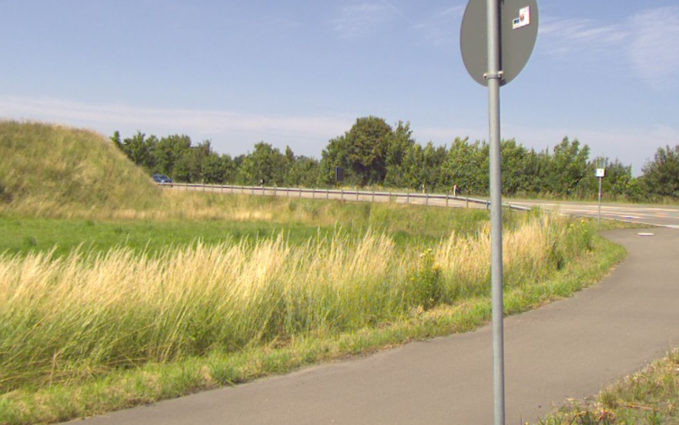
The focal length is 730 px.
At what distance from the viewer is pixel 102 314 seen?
740 centimetres

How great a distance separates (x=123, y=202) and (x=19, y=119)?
10983 millimetres

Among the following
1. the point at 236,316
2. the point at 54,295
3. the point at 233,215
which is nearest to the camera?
the point at 54,295

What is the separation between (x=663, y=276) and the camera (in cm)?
1635

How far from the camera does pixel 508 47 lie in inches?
158

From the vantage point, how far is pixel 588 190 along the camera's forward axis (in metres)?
67.4

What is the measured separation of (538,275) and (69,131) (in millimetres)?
54178

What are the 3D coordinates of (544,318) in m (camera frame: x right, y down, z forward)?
(2.93, 1.47, 10.80)

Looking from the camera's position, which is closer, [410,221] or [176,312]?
[176,312]

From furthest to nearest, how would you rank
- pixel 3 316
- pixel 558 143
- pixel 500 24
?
1. pixel 558 143
2. pixel 3 316
3. pixel 500 24

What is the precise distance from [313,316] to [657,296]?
22.3 ft

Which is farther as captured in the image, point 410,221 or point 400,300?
point 410,221

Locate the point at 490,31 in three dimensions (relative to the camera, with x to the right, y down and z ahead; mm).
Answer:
(827, -958, 4083)

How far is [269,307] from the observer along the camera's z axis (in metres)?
9.48

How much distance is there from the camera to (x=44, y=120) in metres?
59.7

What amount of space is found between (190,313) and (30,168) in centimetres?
4829

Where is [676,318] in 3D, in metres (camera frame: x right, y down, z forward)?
(4.77, 1.45, 10.78)

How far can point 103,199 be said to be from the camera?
2115 inches

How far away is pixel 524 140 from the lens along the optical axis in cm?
7470

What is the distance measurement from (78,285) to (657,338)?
6.89 m

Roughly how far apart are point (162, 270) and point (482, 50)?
5.50 meters

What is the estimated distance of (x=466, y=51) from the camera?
4291 millimetres

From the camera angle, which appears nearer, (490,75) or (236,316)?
(490,75)
